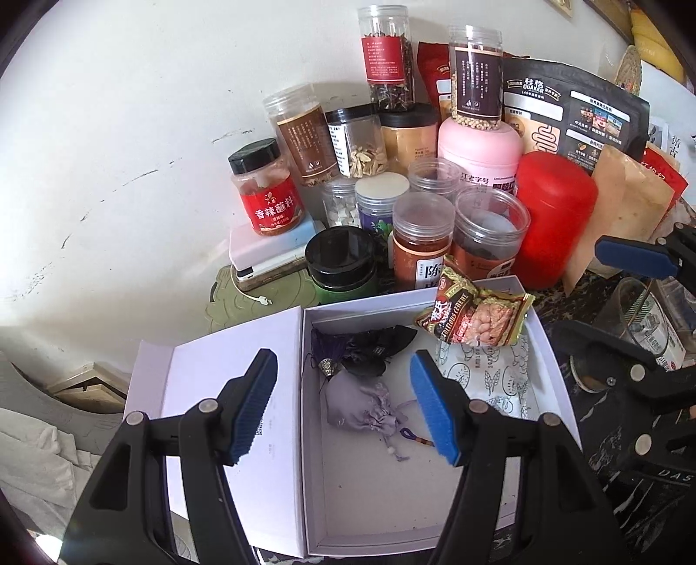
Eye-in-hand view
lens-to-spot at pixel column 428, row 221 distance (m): 0.224
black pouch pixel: column 378, row 348
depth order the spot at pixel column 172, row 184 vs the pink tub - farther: spot at pixel column 172, row 184
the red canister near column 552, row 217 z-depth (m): 0.208
